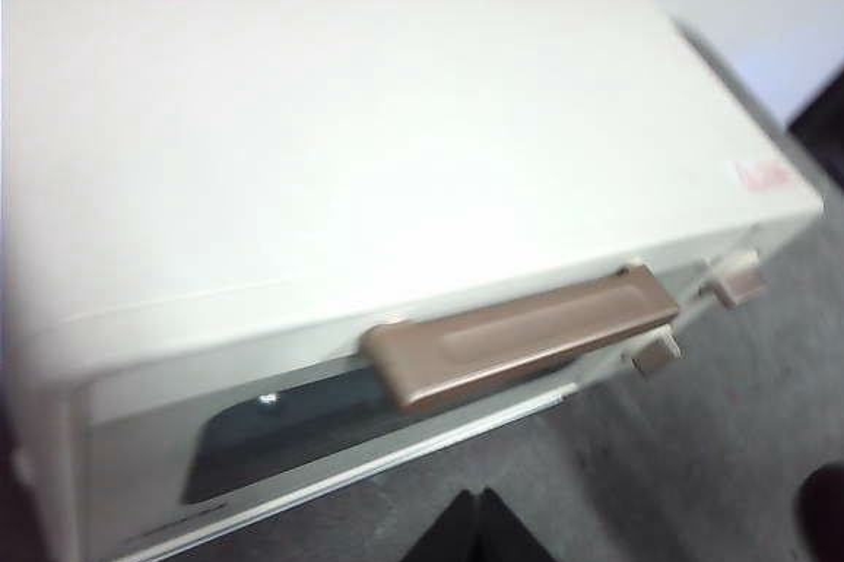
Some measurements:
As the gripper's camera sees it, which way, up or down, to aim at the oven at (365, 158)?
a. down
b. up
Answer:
b.
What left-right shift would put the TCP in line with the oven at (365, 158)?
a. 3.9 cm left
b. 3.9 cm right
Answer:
a.
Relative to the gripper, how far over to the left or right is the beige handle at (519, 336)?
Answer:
1.3 cm right
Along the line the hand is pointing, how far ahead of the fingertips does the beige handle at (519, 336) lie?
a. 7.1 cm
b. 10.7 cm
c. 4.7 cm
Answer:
b.
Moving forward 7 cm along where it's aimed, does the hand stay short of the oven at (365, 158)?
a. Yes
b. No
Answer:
a.
